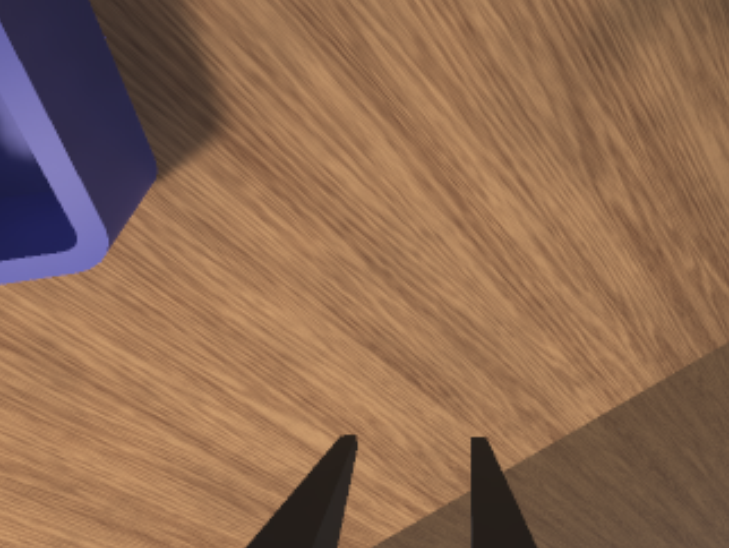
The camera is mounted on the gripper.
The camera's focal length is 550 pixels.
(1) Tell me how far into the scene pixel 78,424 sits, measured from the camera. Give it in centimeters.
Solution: It's 28.6 cm away.
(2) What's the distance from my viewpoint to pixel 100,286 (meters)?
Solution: About 0.239 m from the camera.
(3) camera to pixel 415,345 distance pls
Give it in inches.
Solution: 10.4 in from the camera.
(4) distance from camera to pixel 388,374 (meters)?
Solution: Estimated at 0.274 m.
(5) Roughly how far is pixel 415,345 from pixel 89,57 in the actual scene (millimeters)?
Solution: ~169 mm
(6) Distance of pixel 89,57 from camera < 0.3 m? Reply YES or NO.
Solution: YES
